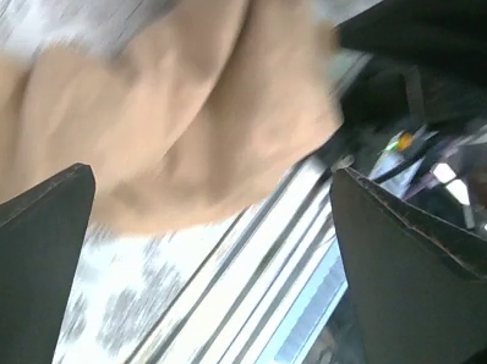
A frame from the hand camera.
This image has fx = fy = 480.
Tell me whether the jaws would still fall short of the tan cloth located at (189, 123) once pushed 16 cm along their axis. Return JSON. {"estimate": false}
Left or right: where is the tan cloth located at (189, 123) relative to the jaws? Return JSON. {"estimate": "left"}
